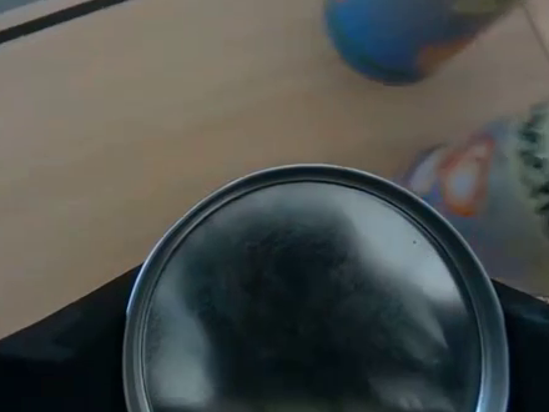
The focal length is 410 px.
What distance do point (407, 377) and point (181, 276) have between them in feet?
0.14

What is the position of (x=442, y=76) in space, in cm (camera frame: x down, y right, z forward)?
(-6.1, 7.9, 19.1)

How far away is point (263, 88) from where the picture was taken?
18.0 cm

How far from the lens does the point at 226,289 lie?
71 mm

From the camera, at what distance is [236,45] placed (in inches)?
7.07

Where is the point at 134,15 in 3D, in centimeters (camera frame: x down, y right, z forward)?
(-8.3, -6.1, 17.4)

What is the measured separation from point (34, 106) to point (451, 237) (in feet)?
0.55

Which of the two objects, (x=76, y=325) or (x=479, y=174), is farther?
(x=479, y=174)

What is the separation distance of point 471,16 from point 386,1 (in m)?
0.03

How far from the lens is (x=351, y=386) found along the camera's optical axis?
0.226 feet

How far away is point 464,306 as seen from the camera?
0.236 feet

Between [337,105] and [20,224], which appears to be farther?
[337,105]

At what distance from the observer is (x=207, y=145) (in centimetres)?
17.4

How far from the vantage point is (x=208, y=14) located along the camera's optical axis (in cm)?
17.9

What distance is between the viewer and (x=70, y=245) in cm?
16.3

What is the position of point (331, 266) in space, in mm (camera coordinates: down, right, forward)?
(11, 10, 72)

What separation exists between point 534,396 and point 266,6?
6.87 inches

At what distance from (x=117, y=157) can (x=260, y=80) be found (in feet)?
0.23

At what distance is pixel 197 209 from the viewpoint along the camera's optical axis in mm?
74

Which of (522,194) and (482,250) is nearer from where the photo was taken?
(522,194)

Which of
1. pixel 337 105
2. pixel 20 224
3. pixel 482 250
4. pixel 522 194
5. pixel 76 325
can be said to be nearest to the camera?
pixel 76 325

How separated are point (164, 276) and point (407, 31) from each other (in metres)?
0.13

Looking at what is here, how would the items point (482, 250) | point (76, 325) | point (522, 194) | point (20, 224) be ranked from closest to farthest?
point (76, 325) → point (522, 194) → point (482, 250) → point (20, 224)
